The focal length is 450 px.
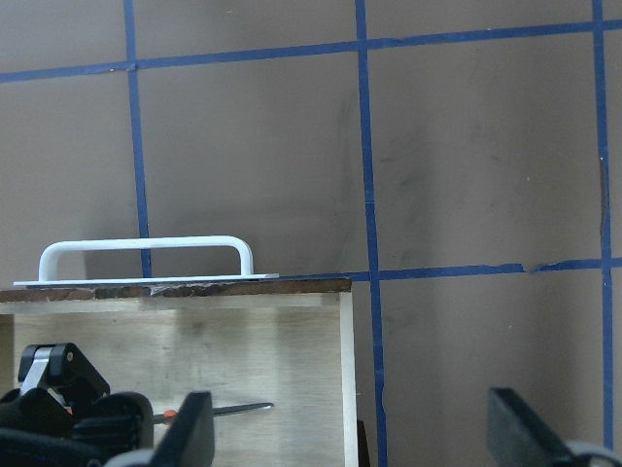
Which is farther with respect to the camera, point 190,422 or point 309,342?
point 309,342

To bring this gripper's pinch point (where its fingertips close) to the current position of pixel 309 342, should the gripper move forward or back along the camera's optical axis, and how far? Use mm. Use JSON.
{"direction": "forward", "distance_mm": 210}

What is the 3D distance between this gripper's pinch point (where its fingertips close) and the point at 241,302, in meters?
0.17

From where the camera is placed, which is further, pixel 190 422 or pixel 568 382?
pixel 568 382

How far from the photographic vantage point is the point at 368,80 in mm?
466

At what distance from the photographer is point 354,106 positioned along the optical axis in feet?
1.54

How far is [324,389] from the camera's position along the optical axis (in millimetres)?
367

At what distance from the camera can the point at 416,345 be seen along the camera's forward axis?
479 mm

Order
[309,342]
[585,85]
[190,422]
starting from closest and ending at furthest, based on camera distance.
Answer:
[190,422]
[309,342]
[585,85]

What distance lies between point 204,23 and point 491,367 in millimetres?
472

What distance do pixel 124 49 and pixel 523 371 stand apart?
0.54 m

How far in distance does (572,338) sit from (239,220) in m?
0.37

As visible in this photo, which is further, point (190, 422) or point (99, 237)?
point (99, 237)

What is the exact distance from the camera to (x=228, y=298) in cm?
31.2

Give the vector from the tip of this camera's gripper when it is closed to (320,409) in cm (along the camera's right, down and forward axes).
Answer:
(-0.8, 8.5, 20.6)

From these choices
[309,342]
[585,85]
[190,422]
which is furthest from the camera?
[585,85]

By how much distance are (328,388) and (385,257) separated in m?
0.16

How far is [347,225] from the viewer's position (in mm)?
476

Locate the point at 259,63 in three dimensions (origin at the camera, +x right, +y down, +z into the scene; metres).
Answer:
(-0.059, -0.175, 0.471)

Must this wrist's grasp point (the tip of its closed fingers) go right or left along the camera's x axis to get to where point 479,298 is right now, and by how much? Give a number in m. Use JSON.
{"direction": "right", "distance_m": 0.161}

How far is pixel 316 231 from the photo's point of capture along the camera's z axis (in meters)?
0.48

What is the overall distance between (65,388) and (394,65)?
409mm

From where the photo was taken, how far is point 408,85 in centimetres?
46.5

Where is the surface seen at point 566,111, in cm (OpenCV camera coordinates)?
(25.5, -12.2, 45.8)

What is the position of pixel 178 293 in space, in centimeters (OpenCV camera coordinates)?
(-9.5, 4.3, 31.0)

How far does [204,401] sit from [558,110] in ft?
1.51

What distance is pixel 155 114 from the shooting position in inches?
18.87
